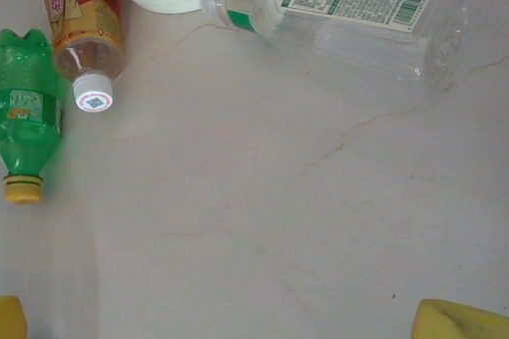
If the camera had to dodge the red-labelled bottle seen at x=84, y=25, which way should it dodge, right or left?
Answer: right
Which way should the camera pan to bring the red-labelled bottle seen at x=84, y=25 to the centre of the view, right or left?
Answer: left
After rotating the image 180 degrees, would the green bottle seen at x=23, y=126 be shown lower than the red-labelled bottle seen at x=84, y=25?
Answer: no
